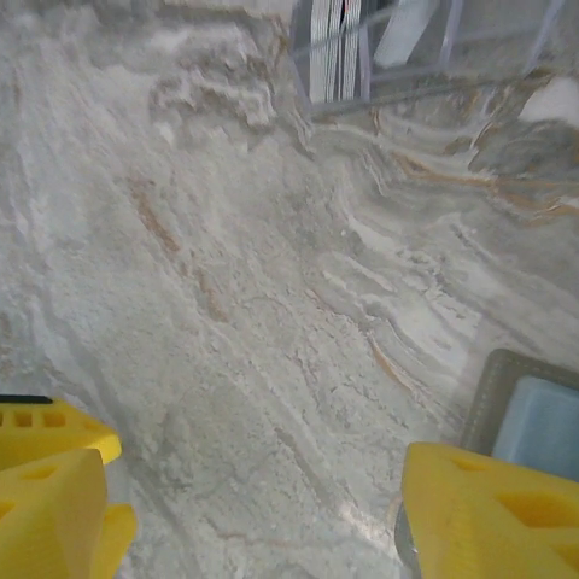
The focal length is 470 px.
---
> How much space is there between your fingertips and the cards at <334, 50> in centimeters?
15.2 centimetres.
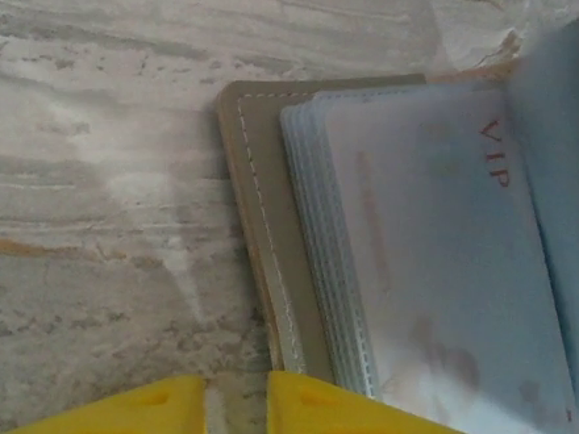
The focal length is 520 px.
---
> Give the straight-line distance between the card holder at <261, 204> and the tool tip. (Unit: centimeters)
3.7 centimetres.
